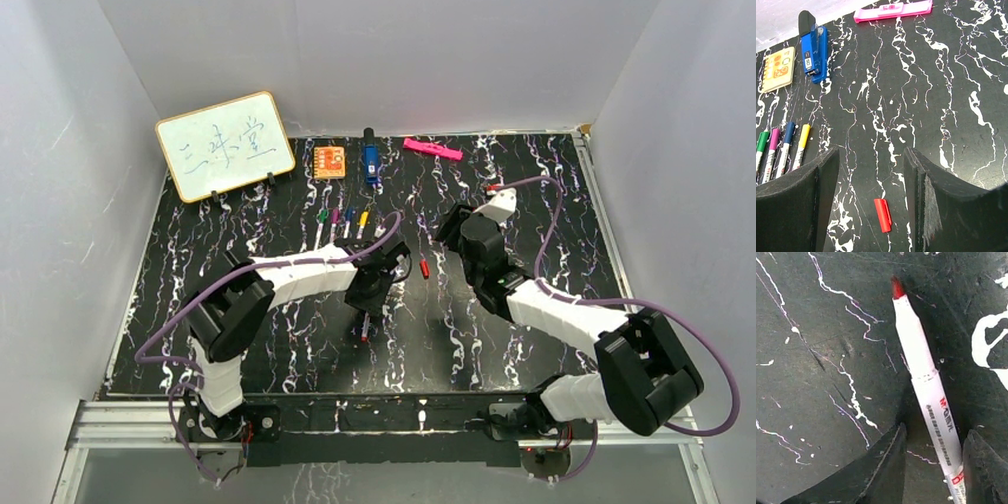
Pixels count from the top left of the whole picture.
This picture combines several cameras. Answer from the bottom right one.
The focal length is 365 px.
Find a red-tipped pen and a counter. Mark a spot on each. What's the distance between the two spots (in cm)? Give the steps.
Red-tipped pen: at (926, 384), depth ≈ 12.8 cm
Counter: at (760, 300), depth ≈ 12.1 cm
Gap across the image ≈ 6.2 cm
Depth gap = 12.8 − 12.1 = 0.7 cm
Distance = √(gap across the image² + depth gap²) = √(6.2² + 0.7²) = 6.2 cm
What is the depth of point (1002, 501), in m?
0.07
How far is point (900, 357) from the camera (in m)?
0.13
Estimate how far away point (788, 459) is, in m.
0.16
